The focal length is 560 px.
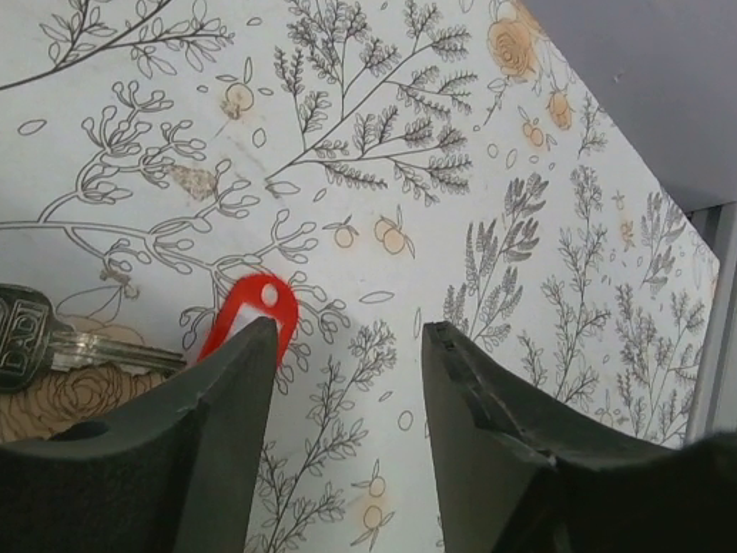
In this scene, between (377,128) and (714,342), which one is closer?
(377,128)

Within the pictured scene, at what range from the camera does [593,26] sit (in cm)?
30.1

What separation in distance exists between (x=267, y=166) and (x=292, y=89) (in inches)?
1.18

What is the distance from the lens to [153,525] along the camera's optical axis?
0.06 m

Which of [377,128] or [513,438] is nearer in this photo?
[513,438]

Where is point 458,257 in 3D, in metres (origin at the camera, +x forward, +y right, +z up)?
(0.211, 0.034, 0.007)

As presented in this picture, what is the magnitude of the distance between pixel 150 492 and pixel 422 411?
13.8cm

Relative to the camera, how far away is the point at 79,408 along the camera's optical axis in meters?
0.13

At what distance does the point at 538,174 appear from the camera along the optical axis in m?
0.25

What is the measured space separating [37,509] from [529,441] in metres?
0.06

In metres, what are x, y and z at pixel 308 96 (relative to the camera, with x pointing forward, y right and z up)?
(0.184, -0.020, 0.061)

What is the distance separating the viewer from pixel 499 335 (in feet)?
0.71

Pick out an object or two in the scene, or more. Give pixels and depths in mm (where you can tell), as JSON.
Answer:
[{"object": "red tag", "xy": [247, 314]}, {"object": "metal key", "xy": [12, 337], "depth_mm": 127}]

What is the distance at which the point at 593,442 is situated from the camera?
0.07 meters

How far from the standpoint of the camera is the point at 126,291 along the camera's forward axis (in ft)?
0.47

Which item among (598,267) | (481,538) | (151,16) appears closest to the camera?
(481,538)

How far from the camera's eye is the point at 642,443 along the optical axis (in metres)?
0.07

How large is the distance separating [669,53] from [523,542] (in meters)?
0.32
